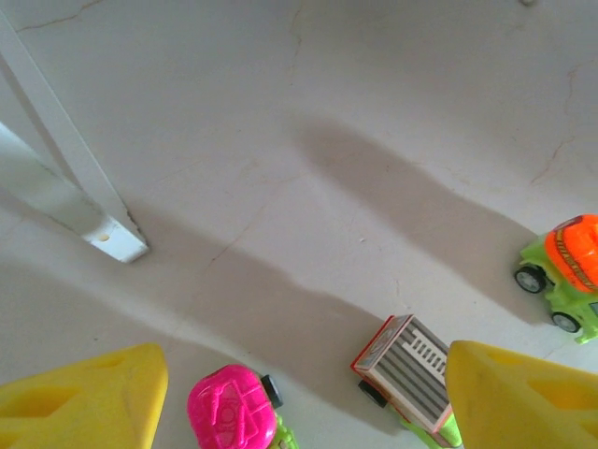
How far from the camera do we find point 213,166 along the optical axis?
18.0 centimetres

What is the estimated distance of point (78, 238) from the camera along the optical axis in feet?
0.537

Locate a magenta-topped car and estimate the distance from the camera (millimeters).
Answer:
(232, 410), 117 millimeters

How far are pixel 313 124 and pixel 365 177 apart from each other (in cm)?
3.9

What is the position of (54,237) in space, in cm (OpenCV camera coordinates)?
(-11.0, 0.6, 16.3)

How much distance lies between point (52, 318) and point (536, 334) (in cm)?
21.3

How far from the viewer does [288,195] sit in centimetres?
17.9

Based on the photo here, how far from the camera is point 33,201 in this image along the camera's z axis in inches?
3.74

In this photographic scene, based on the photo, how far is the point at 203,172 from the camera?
0.587 ft

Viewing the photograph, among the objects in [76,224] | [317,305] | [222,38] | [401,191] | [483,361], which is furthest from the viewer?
[222,38]

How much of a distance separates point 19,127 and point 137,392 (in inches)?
6.49

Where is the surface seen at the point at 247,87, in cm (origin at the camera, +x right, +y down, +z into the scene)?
(-2.8, -7.3, 19.7)

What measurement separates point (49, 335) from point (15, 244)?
0.044 m

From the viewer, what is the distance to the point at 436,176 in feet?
0.620

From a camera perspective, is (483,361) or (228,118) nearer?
(483,361)

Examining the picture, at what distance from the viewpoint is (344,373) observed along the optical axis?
0.508 feet

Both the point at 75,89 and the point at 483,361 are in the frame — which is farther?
the point at 75,89

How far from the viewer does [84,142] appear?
0.178 meters
